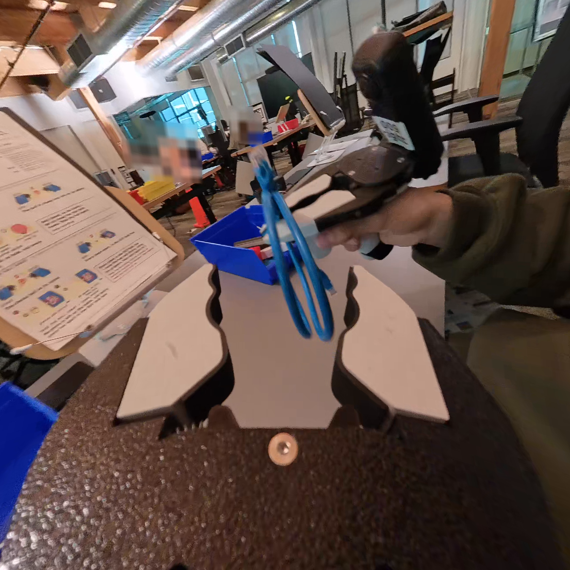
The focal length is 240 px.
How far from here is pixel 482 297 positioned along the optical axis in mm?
739

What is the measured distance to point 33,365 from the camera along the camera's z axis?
6.285 ft

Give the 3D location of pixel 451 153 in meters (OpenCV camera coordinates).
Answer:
(1.861, -1.463, 2.670)

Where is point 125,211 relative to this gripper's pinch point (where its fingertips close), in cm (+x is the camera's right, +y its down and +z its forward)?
(-36.1, -15.5, 39.7)

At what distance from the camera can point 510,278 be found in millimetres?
251

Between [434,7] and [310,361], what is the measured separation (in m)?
3.010

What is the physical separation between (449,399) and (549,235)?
279 mm

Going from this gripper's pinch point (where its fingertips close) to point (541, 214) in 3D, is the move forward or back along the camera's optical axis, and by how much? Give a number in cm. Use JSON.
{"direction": "forward", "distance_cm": 8.9}

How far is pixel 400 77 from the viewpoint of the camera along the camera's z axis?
0.167m

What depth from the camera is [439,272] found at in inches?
10.82

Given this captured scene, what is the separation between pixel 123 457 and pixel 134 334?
3.9cm

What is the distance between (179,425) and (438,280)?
1.435 ft

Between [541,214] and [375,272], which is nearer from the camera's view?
[541,214]

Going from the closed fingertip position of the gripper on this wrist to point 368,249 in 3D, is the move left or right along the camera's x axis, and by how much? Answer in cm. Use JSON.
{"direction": "right", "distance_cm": 9.9}

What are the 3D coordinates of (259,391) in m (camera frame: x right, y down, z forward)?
(-0.036, 0.151, 0.338)

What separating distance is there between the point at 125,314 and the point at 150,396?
69.0 centimetres

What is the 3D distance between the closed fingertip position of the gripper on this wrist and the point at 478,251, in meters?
0.215

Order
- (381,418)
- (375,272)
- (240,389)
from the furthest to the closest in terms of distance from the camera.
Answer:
(375,272) → (240,389) → (381,418)

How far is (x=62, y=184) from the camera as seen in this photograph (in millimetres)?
486

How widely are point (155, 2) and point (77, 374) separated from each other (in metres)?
4.963

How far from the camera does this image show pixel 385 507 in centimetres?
4.2

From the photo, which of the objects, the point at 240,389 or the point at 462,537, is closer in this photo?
the point at 462,537

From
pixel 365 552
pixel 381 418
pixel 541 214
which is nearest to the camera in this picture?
pixel 365 552

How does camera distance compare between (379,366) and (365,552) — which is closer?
(365,552)

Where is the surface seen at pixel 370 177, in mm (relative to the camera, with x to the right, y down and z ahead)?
(75, -95, 212)

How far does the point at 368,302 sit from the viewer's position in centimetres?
9.5

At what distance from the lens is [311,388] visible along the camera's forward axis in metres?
0.317
